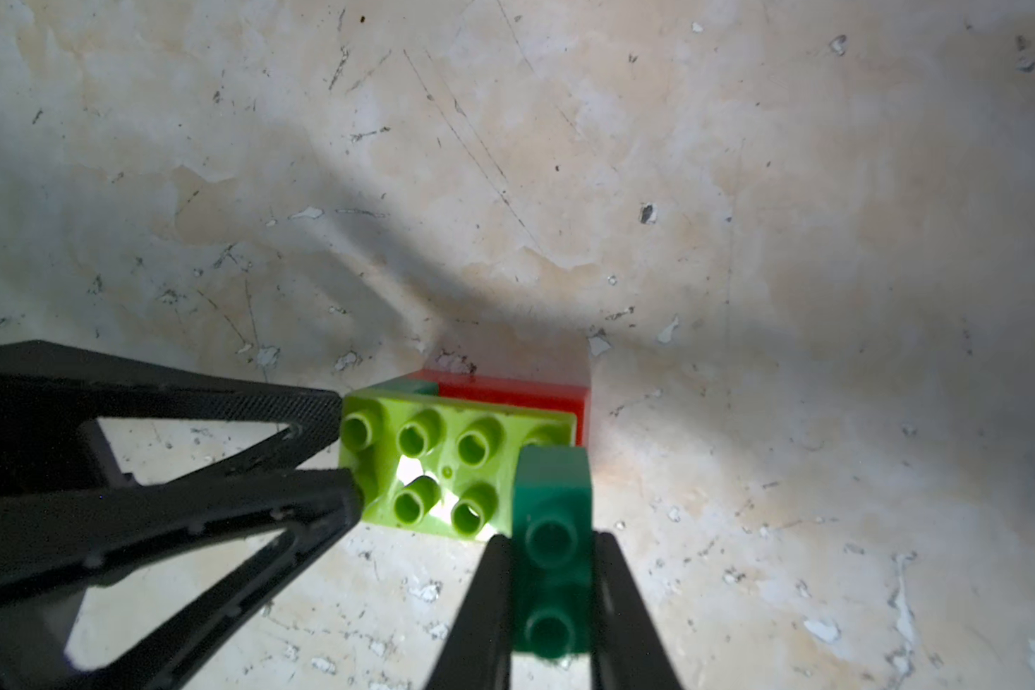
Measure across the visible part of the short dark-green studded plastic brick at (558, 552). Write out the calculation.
True size ≈ 1.3 cm
Edges: (515, 552), (592, 552)
Apparent size = 592 − 515 = 77 px
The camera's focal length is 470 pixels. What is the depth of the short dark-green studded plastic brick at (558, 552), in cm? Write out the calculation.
Depth = focal length × true size ÷ apparent size = 470 × 1.3 ÷ 77 = 7.9 cm
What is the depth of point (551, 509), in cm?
8.0
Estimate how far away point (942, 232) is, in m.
0.149
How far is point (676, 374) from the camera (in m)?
0.160
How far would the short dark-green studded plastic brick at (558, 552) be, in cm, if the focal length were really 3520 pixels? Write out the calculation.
Depth = focal length × true size ÷ apparent size = 3520 × 1.3 ÷ 77 = 59.4 cm
